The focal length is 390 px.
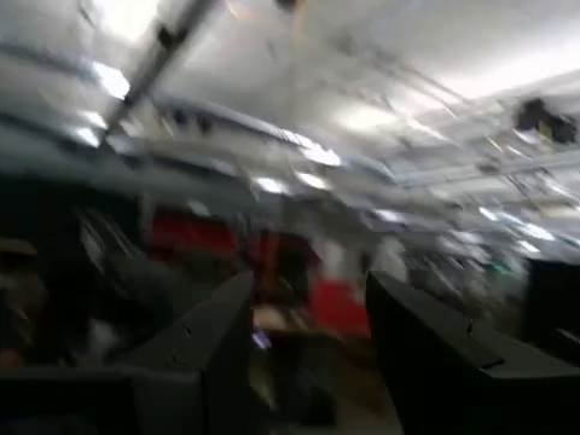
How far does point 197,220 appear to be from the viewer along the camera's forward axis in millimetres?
4581

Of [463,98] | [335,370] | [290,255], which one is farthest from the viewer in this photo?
[290,255]

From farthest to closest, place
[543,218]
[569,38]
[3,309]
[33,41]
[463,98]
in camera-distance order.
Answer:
[543,218]
[463,98]
[33,41]
[569,38]
[3,309]

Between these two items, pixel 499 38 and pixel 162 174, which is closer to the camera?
pixel 499 38

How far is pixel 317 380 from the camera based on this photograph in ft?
11.15

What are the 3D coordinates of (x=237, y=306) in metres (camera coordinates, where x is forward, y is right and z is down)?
(0.082, -0.011, 0.019)

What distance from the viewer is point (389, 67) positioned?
306.9 centimetres

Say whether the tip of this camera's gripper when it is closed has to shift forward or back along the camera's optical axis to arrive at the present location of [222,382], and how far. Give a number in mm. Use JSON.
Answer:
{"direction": "back", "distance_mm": 41}

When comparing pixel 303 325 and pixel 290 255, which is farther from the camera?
pixel 290 255

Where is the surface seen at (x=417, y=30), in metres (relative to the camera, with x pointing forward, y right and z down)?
(2.681, 0.855, -1.259)

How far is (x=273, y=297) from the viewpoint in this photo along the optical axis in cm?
415.9

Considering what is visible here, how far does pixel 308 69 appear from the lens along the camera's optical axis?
3.22 meters

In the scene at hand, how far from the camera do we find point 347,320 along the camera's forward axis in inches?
121.88

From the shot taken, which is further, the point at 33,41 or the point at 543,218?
the point at 543,218

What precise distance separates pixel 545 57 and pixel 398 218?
307.8 cm

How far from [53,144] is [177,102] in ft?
4.88

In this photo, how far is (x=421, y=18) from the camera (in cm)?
257.6

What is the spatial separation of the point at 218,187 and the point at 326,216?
1.55 meters

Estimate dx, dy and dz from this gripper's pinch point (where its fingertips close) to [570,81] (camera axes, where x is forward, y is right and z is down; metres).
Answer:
(2.790, 2.007, -0.995)

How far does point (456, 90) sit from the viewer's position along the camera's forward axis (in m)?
3.24

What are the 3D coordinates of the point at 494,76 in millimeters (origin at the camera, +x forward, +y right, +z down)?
(3002, 1529, -1055)

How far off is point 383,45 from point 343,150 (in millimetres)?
1719

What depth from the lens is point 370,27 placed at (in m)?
2.70

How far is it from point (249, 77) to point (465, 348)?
360.9cm

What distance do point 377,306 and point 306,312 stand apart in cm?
317.0

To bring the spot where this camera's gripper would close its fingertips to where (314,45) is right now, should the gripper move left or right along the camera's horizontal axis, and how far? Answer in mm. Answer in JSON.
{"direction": "right", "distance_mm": 175}

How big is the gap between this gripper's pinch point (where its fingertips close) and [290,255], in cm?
423.5
